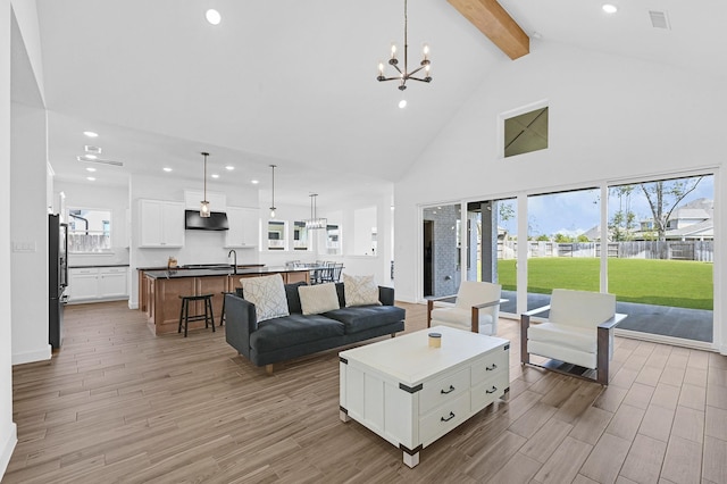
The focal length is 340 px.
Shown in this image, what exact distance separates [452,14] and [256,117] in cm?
310

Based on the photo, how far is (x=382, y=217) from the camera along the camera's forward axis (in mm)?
9633

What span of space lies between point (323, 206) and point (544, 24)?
8.35 m

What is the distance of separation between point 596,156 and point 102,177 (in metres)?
9.59

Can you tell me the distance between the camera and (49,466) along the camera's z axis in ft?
6.72

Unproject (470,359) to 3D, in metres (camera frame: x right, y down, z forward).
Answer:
(0.77, 0.85, 2.47)

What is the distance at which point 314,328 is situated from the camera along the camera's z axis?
3756 mm

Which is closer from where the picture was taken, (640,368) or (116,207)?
(640,368)

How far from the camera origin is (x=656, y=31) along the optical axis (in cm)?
365

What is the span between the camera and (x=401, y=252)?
26.1 ft

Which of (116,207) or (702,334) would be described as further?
(116,207)

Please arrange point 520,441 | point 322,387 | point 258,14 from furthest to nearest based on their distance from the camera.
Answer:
point 258,14
point 322,387
point 520,441

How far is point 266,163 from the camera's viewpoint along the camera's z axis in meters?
6.30

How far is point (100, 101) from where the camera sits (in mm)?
4035

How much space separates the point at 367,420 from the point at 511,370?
6.39 ft

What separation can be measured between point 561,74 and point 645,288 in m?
3.45

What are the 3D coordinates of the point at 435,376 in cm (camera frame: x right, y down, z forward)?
(46, 87, 221)

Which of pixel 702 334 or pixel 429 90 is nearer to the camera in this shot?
pixel 702 334

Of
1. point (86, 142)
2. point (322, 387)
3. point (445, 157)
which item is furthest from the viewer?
point (445, 157)

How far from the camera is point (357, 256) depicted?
10578 mm

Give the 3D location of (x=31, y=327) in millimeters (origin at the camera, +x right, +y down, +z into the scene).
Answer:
(-3692, 953, 3807)

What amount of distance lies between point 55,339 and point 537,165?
732cm

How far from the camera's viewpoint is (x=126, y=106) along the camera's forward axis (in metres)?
4.18
